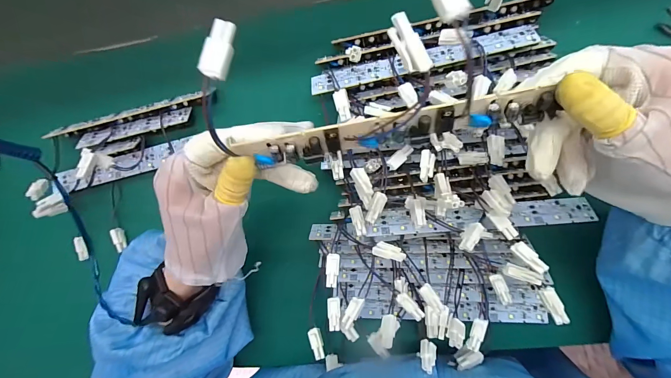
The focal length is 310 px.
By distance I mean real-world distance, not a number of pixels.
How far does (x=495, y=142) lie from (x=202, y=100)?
281 mm

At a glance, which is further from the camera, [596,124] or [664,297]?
[664,297]

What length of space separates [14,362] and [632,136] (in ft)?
2.219

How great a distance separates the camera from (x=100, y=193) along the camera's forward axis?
1.139ft

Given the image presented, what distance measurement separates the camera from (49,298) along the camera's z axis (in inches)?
17.03

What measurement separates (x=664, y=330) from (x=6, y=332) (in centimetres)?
68.7

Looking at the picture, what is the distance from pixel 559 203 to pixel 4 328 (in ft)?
2.152

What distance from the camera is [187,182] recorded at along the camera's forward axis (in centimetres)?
19.3

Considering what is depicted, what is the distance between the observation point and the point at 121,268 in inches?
11.07

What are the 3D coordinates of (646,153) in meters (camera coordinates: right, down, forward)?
(0.156, -0.018, 0.157)

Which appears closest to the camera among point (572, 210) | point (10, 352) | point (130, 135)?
point (572, 210)

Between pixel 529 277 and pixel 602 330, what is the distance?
0.118 m

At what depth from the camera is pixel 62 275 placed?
1.442 ft

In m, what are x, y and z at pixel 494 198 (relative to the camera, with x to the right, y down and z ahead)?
(0.120, 0.007, 0.236)

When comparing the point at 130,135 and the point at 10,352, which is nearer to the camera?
the point at 130,135

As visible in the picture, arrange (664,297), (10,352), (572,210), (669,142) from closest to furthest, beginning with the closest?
(669,142) → (664,297) → (572,210) → (10,352)

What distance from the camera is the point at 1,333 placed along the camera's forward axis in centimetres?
40.1

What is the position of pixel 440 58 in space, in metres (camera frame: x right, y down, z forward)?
(0.090, -0.112, 0.269)

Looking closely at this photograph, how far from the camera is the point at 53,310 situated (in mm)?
439

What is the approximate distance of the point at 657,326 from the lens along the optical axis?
22.5cm

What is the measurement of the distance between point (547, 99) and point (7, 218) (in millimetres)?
582

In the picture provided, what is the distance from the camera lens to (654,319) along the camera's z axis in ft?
0.739

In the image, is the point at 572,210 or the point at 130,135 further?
the point at 130,135
